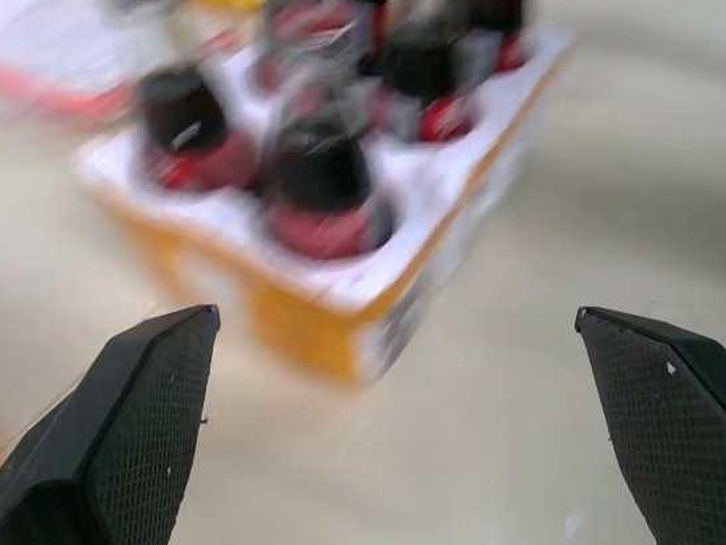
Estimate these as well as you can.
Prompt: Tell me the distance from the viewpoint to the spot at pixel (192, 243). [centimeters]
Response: 24.1 cm

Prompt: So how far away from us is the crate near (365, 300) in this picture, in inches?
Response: 8.3 in

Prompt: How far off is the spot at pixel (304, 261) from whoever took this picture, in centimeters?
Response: 22.1 cm

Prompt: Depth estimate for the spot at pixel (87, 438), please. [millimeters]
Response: 58 mm

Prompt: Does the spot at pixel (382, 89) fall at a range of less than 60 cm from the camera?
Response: yes

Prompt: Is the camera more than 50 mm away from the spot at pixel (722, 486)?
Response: yes

